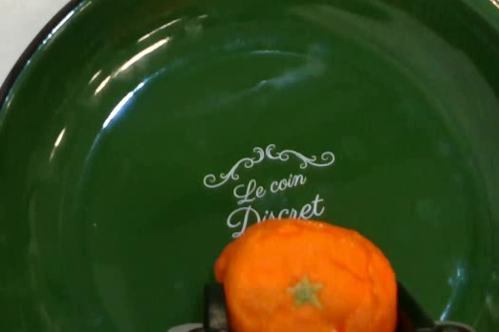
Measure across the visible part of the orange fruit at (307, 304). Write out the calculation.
True size ~ 4.6 cm
Edge pixels: (227, 304), (396, 304)
Size in the image = 396 - 227 = 169 px
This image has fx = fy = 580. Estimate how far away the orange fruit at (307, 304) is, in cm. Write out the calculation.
Depth = focal length * true size / size in the image = 580 * 4.6 / 169 = 15.8 cm
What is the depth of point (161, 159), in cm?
24.0
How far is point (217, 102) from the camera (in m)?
0.243
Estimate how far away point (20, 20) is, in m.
0.263
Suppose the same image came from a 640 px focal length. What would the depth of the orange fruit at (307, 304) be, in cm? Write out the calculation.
Depth = focal length * true size / size in the image = 640 * 4.6 / 169 = 17.4 cm
